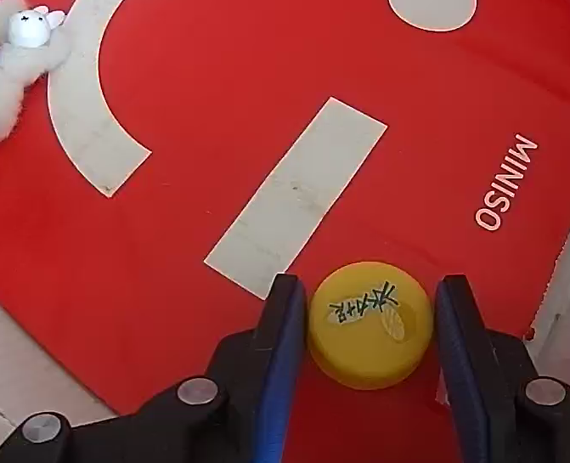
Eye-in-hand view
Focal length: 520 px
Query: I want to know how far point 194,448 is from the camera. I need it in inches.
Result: 2.8 inches
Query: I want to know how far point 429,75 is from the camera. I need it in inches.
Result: 6.5 inches
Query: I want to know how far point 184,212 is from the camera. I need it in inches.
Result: 6.2 inches
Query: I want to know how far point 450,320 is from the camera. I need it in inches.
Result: 3.8 inches
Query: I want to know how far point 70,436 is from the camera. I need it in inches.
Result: 2.9 inches
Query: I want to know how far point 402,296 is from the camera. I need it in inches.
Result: 4.5 inches
